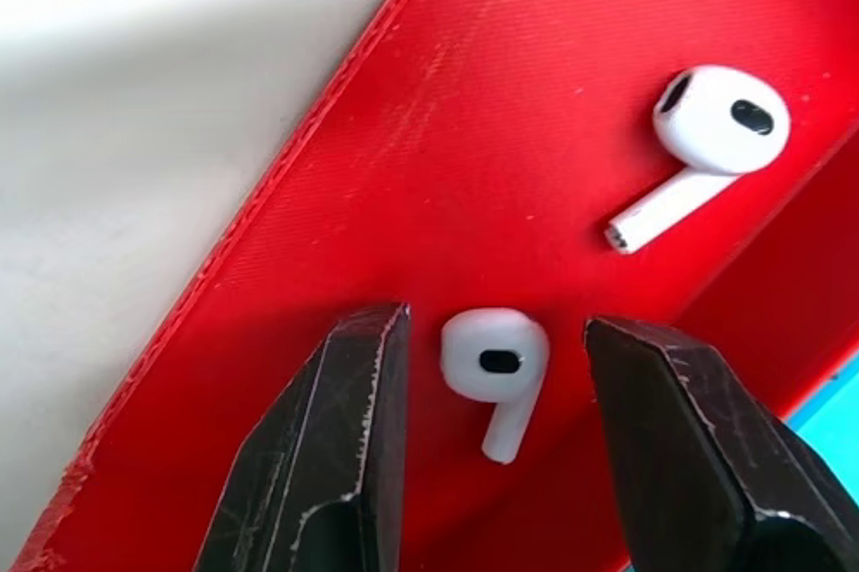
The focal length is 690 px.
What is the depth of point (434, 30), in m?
0.091
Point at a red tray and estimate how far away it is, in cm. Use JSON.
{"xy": [453, 175], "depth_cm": 9.9}
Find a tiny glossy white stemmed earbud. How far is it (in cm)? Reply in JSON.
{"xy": [491, 348], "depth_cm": 10.4}
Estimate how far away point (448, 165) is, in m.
0.098
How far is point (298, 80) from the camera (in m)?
0.093
